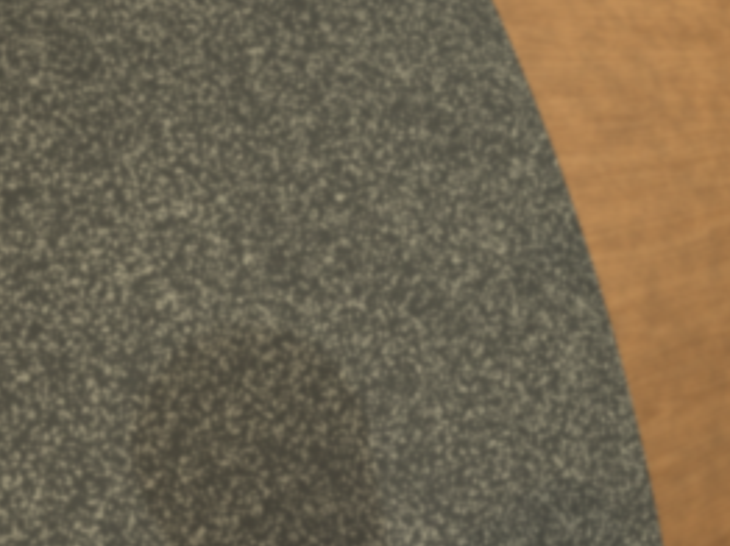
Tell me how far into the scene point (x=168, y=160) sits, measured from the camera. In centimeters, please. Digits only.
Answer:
33.2
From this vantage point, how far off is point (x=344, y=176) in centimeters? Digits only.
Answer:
36.3
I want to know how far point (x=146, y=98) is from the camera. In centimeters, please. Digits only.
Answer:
33.6
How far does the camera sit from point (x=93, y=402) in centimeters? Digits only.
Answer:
29.2
